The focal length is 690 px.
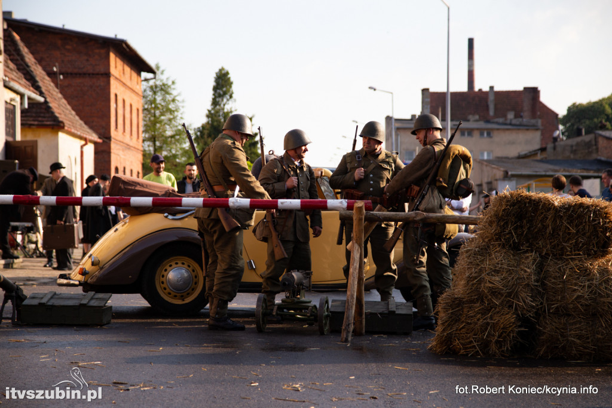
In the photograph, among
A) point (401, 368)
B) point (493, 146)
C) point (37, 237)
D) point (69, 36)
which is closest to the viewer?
point (401, 368)

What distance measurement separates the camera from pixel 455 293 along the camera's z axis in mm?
6074

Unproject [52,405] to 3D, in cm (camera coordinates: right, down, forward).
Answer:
(-154, 122, 421)

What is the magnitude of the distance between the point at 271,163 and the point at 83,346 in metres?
2.99

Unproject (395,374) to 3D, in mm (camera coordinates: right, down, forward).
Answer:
(658, 1252, 5102)

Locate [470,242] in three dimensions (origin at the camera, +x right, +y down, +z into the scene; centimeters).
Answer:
(151, 35, 634)

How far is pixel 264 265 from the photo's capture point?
8156 millimetres

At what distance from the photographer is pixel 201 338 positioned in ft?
21.3

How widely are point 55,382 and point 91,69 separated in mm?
39635

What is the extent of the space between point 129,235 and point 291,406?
4.41m

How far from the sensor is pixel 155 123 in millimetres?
60312

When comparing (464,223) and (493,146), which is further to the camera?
(493,146)

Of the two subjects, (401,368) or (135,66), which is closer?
(401,368)

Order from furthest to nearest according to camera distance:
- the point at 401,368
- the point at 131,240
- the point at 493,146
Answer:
the point at 493,146 > the point at 131,240 > the point at 401,368

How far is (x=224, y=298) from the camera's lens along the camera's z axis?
7.16 meters

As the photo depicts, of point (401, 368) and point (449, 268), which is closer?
point (401, 368)

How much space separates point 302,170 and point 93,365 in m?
3.54

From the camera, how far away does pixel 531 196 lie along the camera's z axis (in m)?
6.05

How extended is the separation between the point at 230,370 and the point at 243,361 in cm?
33

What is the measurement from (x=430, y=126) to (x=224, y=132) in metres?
2.30

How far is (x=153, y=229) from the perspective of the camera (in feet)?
26.5

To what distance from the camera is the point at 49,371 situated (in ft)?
16.3

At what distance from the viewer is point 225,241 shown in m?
7.26
